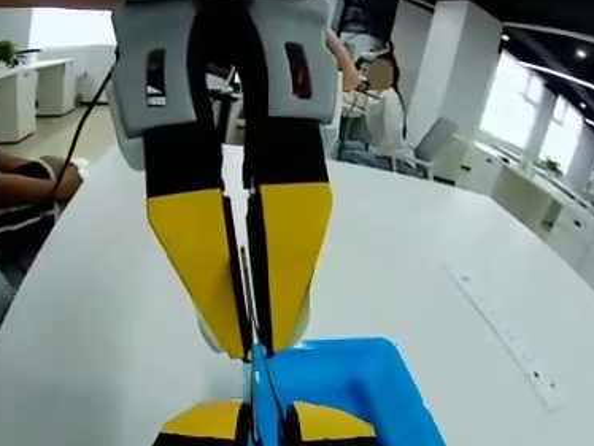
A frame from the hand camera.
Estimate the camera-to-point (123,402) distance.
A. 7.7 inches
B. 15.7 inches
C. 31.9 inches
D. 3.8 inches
A
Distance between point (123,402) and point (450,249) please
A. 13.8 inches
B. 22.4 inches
B
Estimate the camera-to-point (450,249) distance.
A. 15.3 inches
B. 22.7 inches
B
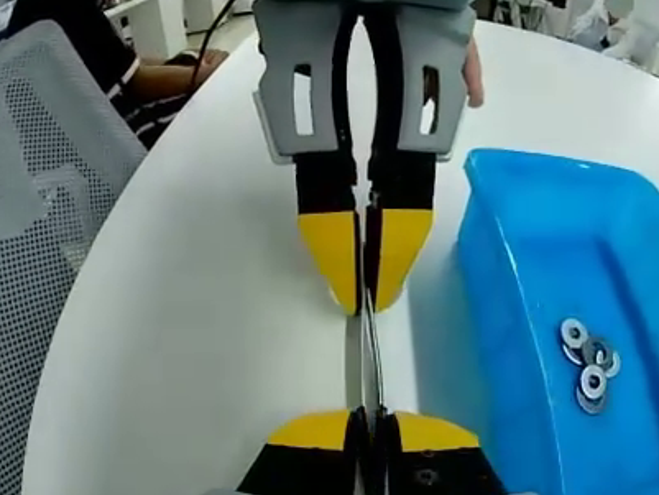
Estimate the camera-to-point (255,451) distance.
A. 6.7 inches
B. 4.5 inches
B
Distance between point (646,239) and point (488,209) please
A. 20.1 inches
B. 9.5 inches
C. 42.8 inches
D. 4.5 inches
D
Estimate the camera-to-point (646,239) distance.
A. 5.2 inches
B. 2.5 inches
A
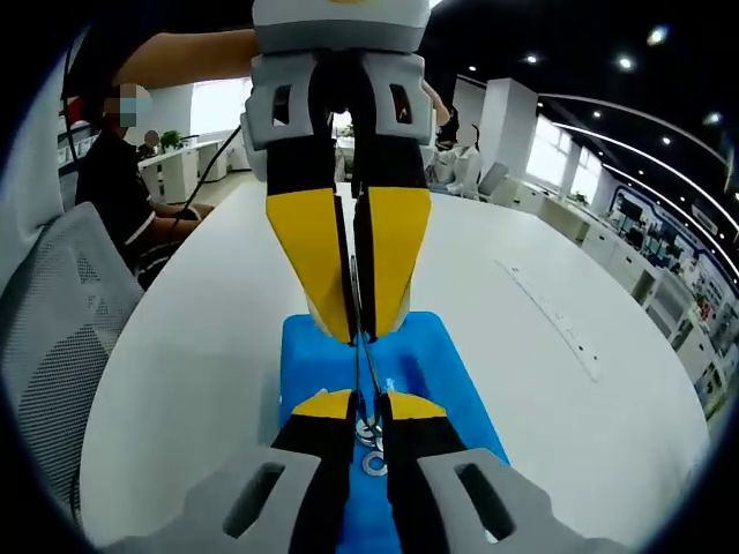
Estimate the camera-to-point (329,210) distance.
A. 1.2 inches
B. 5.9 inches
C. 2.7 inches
C
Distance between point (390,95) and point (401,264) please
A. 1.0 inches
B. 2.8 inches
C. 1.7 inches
B
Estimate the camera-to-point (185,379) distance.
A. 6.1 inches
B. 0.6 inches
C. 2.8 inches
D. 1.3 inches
A
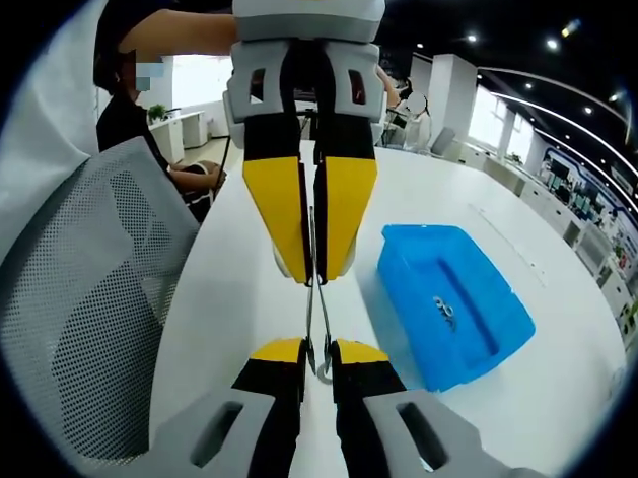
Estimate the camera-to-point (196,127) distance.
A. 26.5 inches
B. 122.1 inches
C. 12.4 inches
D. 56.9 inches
B
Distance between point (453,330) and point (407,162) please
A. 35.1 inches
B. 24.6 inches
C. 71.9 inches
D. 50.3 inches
B
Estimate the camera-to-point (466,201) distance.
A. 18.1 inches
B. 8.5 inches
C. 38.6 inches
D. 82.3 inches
A
